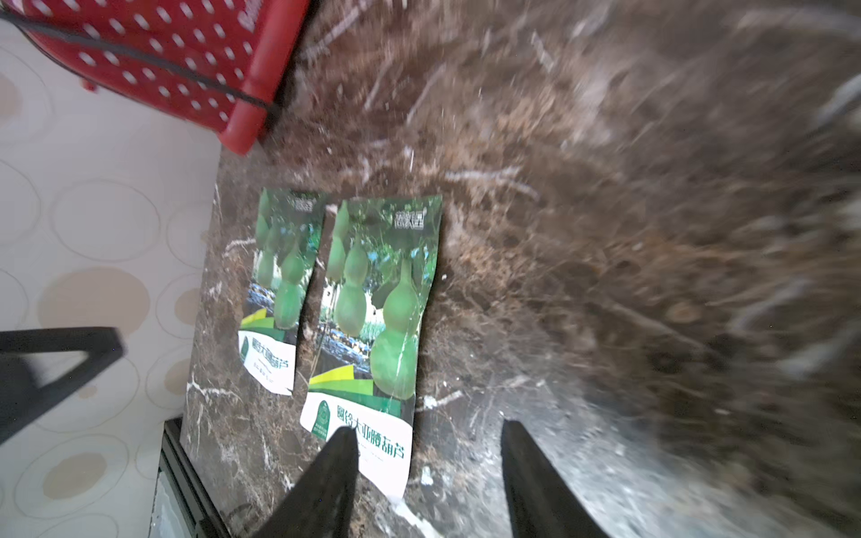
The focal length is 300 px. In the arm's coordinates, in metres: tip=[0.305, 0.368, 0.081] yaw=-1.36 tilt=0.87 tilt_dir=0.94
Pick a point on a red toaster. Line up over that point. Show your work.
Red toaster: pixel (162, 57)
Where the gripper would land: (517, 394)
Offset right in the image ≈ -0.264 m
Offset up in the image ≈ 0.240 m
Image right, in the arm's axes = (cos(yaw), sin(yaw)) = (cos(-1.36), sin(-1.36)) = (0.209, -0.978)
Image up, in the arm's axes = (-sin(yaw), cos(yaw)) = (0.978, 0.209)
Move = offset right · image right + offset up · image up = -0.264 · (0.209, -0.978) + 0.240 · (0.978, 0.209) = (0.180, 0.308) m
Goal = tip + move = (0.305, 0.368) + (0.180, 0.308) = (0.485, 0.676) m
Distance to move = √(0.180² + 0.308²) = 0.357 m
Lined up before the move (within 0.02 m)? 0.357 ≥ 0.02, so no
